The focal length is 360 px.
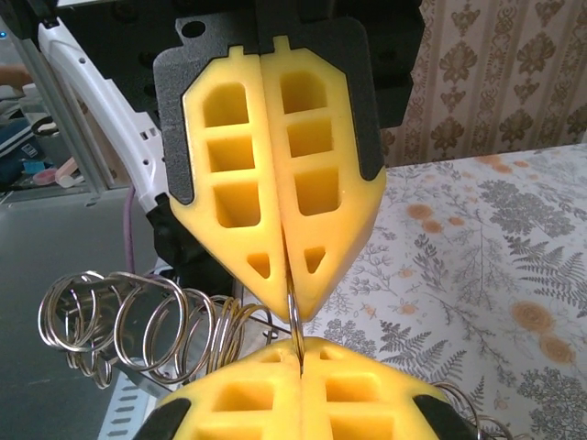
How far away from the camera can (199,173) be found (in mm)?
85

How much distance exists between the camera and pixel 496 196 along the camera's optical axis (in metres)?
0.567

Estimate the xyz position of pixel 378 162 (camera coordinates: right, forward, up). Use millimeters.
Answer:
(19, 84, 13)

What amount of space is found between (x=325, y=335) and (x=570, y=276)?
306 millimetres

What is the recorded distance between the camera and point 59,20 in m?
0.337

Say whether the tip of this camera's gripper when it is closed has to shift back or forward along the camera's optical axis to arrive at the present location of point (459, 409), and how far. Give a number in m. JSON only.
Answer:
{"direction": "forward", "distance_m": 0.225}

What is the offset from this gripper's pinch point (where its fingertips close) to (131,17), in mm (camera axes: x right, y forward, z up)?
(-47, 4, 91)

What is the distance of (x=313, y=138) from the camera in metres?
0.089

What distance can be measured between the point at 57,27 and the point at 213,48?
35.1cm

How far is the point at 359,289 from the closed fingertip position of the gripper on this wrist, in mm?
364

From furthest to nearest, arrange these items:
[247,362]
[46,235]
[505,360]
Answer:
[46,235] → [505,360] → [247,362]

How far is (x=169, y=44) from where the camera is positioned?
104 millimetres

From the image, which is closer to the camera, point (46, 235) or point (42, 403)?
point (42, 403)

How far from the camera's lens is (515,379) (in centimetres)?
33.6

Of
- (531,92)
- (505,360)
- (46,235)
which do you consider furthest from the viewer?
(531,92)

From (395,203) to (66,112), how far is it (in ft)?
1.914

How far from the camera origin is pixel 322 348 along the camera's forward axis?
0.272 feet

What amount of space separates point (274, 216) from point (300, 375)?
0.112ft

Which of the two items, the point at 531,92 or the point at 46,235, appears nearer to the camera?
the point at 46,235

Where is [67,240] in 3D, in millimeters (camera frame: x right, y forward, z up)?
(-381, 590, -35)

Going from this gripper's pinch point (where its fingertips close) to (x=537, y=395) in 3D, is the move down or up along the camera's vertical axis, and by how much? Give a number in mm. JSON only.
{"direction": "down", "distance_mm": 125}

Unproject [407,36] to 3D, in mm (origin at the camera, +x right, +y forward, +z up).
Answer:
(36, 114, 59)

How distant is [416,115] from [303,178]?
680 mm

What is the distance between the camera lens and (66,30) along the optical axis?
0.339 meters

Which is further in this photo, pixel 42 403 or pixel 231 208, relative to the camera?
pixel 42 403

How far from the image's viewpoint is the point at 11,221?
0.656 metres

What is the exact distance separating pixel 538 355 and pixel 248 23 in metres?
0.409
